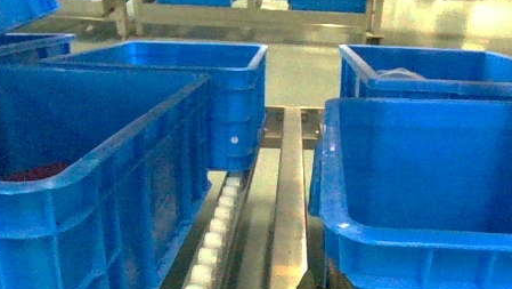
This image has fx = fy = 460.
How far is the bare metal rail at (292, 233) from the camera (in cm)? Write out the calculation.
Real size ≈ 3.9 cm
Endpoints: (274, 232), (306, 235)
Size in the image = √((306 − 274)² + (235 − 232)²) = 32 px
Distance = focal length × real size / size in the image = 460 × 3.9 / 32 = 56.1 cm
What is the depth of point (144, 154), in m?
0.374
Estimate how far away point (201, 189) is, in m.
0.615
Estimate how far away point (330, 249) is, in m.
0.239
